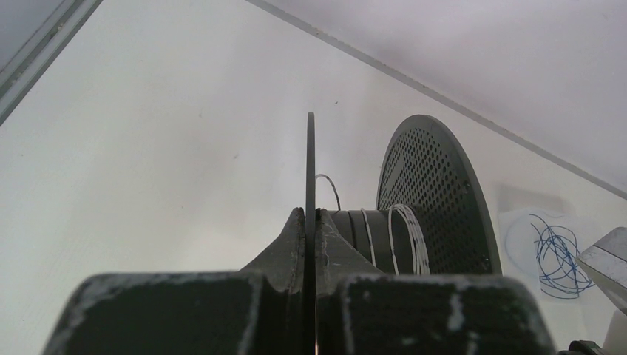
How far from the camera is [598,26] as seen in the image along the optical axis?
1.388 ft

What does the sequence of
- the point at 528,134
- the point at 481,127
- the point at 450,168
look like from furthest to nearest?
the point at 528,134, the point at 481,127, the point at 450,168

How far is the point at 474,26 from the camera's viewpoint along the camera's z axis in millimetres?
469

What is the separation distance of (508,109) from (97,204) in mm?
674

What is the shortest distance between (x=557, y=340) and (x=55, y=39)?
855mm

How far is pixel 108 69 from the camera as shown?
397 mm

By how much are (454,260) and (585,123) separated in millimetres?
630

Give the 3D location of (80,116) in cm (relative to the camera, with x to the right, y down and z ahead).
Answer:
(-27.7, -7.3, 37.1)

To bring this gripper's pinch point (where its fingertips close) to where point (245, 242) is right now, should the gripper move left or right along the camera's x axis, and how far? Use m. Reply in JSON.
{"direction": "left", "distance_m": 0.084}

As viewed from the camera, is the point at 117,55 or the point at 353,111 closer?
the point at 117,55

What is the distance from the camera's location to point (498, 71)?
0.527m

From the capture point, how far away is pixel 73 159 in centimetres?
35.5

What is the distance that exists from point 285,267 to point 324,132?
0.409 metres

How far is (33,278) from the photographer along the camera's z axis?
0.313 m

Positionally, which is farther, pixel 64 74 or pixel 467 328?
pixel 64 74

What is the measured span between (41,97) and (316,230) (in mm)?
416

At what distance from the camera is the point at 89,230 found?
341mm

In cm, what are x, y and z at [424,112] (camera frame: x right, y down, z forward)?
(19.4, -11.8, 56.4)

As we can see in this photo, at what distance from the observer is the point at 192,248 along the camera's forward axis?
0.371 meters

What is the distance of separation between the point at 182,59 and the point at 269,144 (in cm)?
16.7

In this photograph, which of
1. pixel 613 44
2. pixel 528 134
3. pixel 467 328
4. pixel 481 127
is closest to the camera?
pixel 467 328

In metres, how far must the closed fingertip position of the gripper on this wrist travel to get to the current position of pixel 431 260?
0.063

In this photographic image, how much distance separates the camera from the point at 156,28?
436 mm

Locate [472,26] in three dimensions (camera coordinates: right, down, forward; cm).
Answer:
(23.4, -22.6, 47.0)

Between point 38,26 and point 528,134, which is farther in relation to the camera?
point 528,134

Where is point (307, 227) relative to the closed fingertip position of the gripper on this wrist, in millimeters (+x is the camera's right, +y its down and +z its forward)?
(-1, 0, -32)

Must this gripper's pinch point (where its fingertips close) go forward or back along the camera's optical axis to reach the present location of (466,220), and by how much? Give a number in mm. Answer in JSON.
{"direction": "back", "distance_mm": 21}
